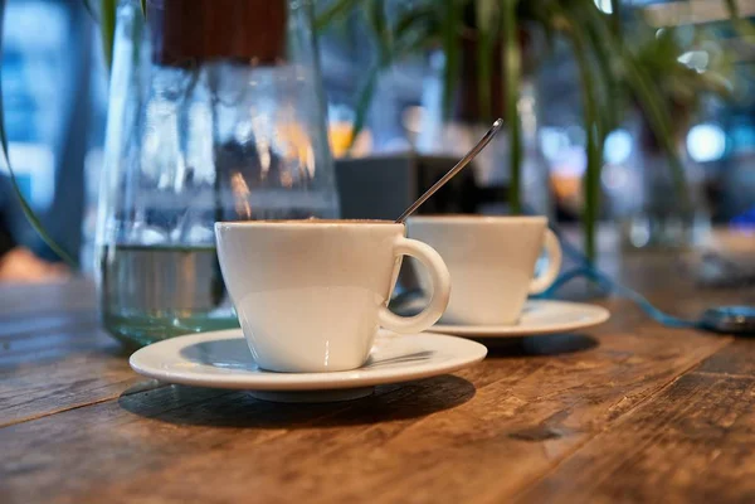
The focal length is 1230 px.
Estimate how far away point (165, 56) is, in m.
0.62
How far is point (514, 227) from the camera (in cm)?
62.2
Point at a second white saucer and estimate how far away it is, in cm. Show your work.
Pixel: (535, 320)
Edges: (432, 332), (608, 311)
Size in the image = √((608 − 432)² + (332 − 311)²) = 177 px
Physical size ≈ 9.6 cm
Distance from the camera = focal length × physical size ÷ size in the image = 1230 × 9.6 ÷ 177 = 66.7 cm
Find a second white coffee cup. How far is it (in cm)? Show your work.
Pixel: (488, 263)
Edges: (409, 236), (555, 279)
Size in the image = √((555 − 409)² + (279 − 236)²) = 152 px
Physical size ≈ 7.8 cm
Distance from the camera = focal length × physical size ÷ size in the image = 1230 × 7.8 ÷ 152 = 63.1 cm
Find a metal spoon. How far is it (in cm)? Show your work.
Pixel: (453, 170)
Edges: (398, 223), (502, 122)
Size in the image = √((502 − 398)² + (223 − 122)²) = 145 px
Physical size ≈ 6.4 cm
Distance from the camera = focal length × physical size ÷ size in the image = 1230 × 6.4 ÷ 145 = 54.3 cm
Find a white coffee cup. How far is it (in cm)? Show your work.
Pixel: (321, 289)
Edges: (225, 284), (449, 289)
Size in the image = √((449 − 225)² + (289 − 284)²) = 224 px
Physical size ≈ 9.2 cm
Distance from the camera = focal length × physical size ÷ size in the image = 1230 × 9.2 ÷ 224 = 50.5 cm
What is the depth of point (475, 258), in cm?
62.7
